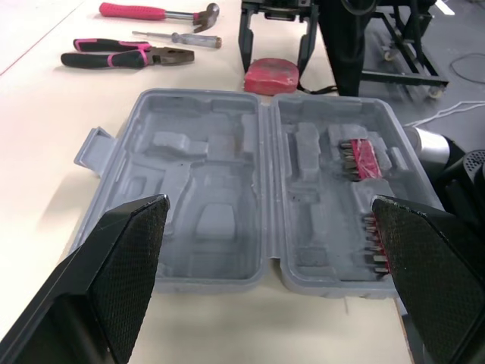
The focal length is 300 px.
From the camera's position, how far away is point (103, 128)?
0.28 metres

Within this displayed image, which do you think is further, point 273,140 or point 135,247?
point 273,140

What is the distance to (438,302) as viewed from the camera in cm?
6.8

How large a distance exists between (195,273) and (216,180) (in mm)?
79

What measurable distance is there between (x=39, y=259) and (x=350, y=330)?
20.0 centimetres

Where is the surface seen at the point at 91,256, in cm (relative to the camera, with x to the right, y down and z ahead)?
(-3.2, 1.6, 6.2)

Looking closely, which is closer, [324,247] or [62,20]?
[324,247]

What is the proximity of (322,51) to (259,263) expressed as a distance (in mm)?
342

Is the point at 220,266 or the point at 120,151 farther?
the point at 120,151

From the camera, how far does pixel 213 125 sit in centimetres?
28.8

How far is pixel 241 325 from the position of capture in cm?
17.0

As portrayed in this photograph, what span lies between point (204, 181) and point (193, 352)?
0.12 m

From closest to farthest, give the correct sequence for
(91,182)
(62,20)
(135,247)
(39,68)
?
(135,247), (91,182), (39,68), (62,20)

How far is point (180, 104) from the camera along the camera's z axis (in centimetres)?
29.6

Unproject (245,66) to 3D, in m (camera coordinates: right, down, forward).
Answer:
(0.003, -0.136, 0.355)

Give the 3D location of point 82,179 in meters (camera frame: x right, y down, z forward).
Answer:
(-0.129, -0.001, 0.239)

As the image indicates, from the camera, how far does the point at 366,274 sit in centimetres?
19.0

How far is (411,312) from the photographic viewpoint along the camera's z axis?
7.9 centimetres

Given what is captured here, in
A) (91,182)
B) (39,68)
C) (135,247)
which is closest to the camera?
(135,247)

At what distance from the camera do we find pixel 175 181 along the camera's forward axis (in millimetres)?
235

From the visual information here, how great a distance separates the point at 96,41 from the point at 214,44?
5.83 inches

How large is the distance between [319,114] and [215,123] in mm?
103

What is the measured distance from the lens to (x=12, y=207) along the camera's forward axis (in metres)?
0.22
